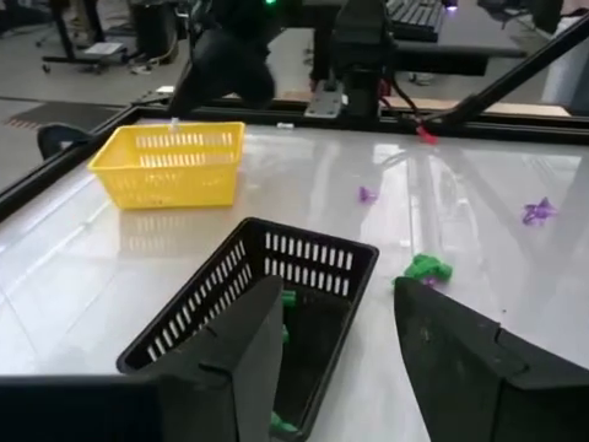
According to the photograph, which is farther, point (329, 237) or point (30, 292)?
point (30, 292)

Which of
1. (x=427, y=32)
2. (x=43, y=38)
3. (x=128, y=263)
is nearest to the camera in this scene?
(x=128, y=263)

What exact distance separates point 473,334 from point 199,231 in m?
0.36

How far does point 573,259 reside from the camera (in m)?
0.36

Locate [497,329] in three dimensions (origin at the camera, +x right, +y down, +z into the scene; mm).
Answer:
(38, 20, 73)

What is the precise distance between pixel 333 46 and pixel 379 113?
135 millimetres

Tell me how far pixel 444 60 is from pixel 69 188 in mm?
739

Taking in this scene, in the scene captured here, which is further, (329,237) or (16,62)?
(16,62)

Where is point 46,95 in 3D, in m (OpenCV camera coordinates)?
(-1.999, -1.013, 3.229)

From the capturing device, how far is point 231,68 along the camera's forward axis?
0.938ft

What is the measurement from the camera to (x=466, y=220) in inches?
16.14

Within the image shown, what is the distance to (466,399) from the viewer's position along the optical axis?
0.07 meters

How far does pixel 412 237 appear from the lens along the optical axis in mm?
388

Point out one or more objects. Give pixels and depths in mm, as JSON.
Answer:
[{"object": "black basket", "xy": [320, 334], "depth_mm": 290}, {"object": "green trinket", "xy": [430, 267], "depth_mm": 333}]

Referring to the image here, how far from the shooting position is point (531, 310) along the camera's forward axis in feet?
1.01

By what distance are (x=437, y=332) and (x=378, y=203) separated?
1.214 ft

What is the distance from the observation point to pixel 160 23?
3735mm

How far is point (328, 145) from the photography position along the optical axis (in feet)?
1.85
